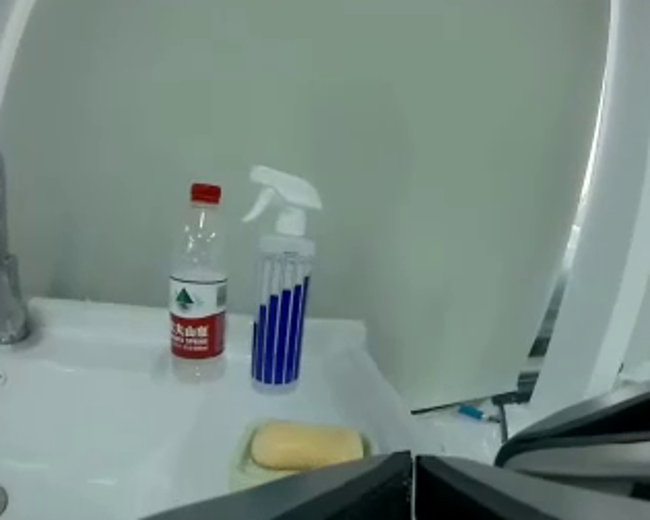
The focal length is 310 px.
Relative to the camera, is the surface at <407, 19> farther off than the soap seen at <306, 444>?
Yes
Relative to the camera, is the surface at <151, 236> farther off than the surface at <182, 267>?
Yes
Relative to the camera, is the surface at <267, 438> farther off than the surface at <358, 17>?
No
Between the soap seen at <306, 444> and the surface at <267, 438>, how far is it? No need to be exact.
35mm
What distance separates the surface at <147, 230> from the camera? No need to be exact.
598mm
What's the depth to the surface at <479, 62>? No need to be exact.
672mm
